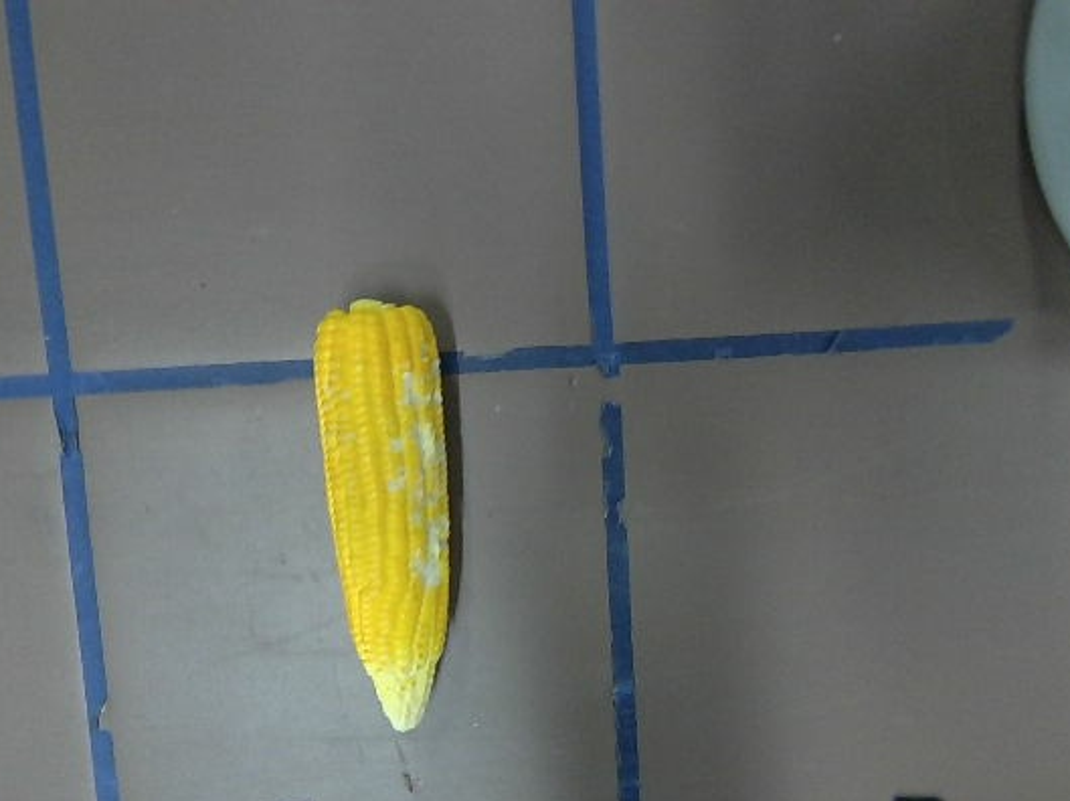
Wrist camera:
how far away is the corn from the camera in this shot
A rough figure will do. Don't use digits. Thirty-seven centimetres.
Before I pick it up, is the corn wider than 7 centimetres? No.
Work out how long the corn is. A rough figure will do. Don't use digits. Eighteen centimetres.
